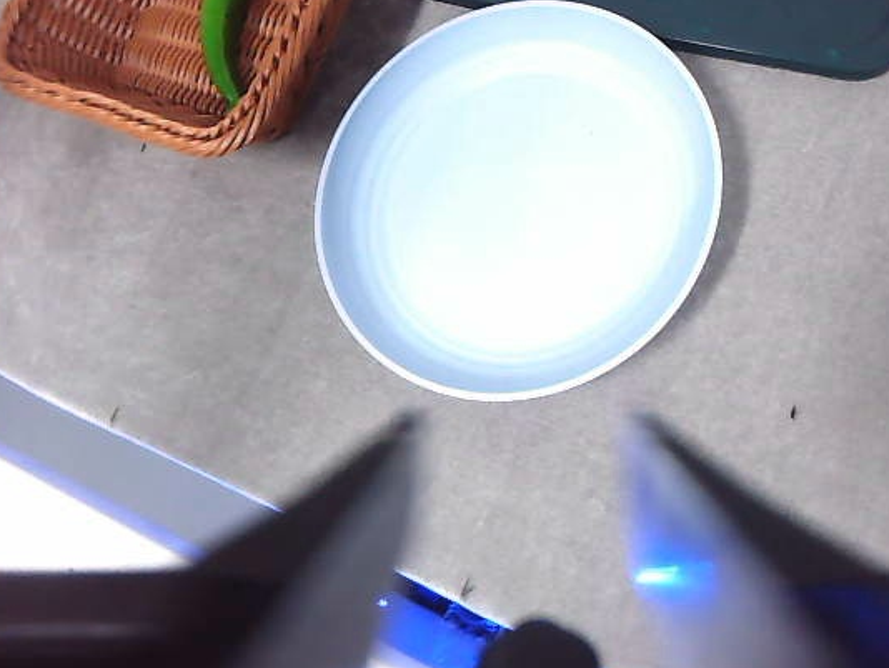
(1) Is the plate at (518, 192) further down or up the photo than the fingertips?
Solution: Up.
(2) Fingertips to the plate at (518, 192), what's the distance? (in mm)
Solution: 263 mm.
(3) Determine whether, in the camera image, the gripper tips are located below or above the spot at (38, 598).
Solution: Above.
